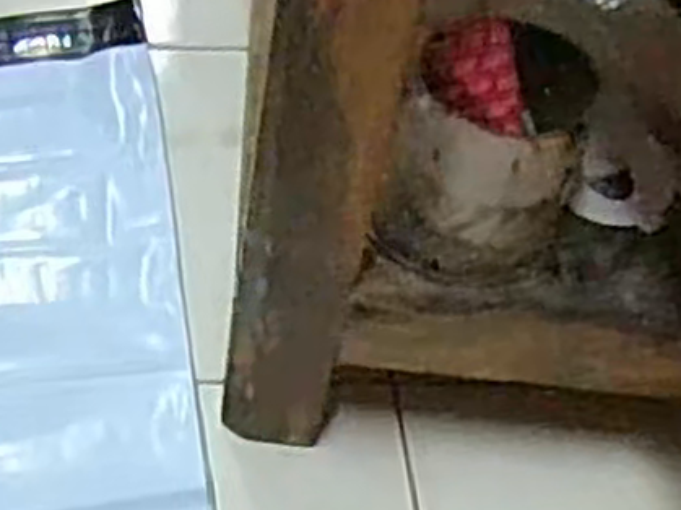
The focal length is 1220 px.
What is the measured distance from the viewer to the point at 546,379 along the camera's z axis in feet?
2.062

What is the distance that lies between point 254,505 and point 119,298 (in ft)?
0.507

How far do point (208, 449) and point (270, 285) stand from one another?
0.128 metres

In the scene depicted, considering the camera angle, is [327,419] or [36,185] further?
[36,185]

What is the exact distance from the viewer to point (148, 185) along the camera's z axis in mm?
786

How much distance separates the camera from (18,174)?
79.5 cm

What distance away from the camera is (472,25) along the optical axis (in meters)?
0.571

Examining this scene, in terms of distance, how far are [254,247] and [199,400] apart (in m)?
0.145

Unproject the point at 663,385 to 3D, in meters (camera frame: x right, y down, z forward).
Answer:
(0.155, 0.064, 0.630)

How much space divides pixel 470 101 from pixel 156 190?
27.8 centimetres

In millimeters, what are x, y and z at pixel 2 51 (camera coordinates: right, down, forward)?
(-242, -147, 854)

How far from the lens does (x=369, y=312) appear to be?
0.601m

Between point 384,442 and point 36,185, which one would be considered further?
point 36,185

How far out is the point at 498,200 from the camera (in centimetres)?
58.1

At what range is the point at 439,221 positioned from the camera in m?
0.592

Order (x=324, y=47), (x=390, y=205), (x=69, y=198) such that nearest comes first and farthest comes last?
(x=324, y=47), (x=390, y=205), (x=69, y=198)

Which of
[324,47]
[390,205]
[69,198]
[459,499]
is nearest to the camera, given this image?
[324,47]

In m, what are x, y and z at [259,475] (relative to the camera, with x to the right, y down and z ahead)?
(-0.044, 0.120, 0.670)

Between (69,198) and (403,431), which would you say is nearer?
(403,431)

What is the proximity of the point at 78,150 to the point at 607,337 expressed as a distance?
368 millimetres

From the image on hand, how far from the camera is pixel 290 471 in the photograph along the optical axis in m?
0.677

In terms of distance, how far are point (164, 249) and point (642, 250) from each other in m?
0.282

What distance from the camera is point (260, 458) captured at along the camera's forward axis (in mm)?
679
